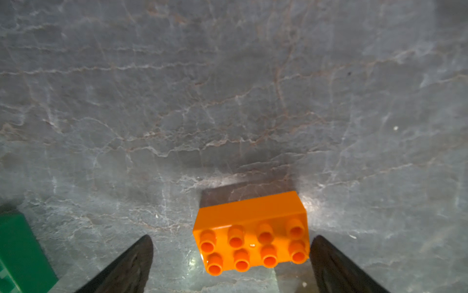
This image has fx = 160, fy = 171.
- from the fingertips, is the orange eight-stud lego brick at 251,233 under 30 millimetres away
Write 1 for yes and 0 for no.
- 1
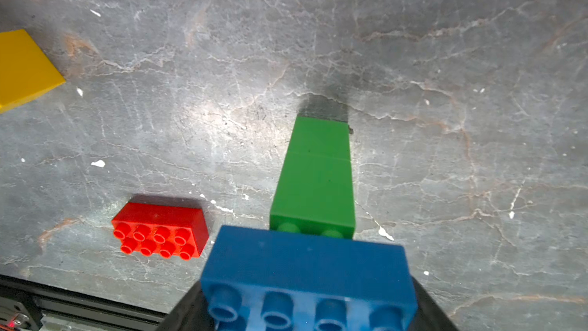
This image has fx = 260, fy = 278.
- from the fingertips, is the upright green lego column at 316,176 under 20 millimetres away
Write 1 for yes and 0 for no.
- 0
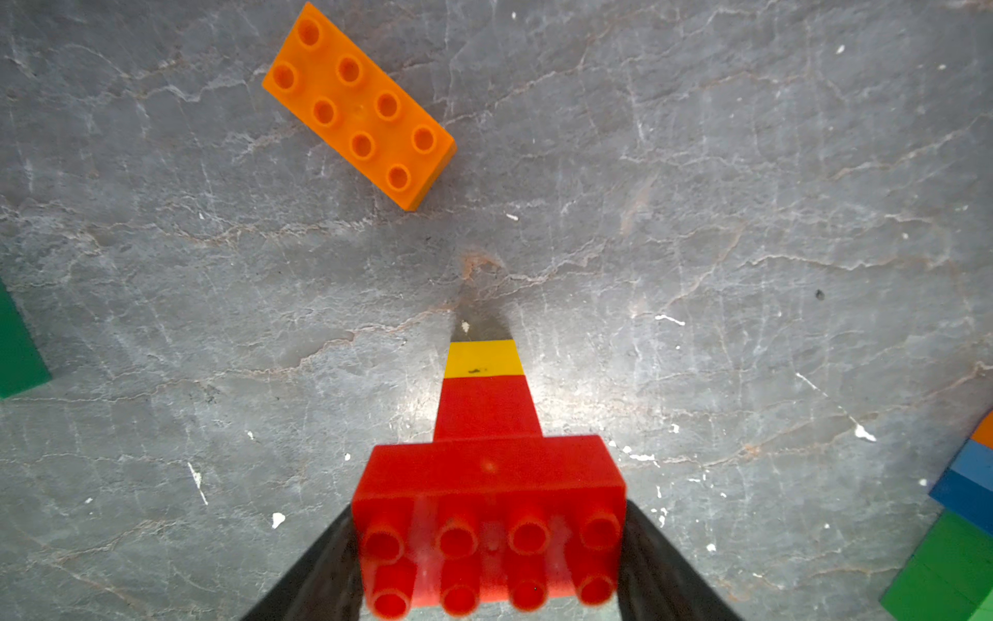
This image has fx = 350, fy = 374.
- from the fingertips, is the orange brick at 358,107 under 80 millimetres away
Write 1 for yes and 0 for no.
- 0
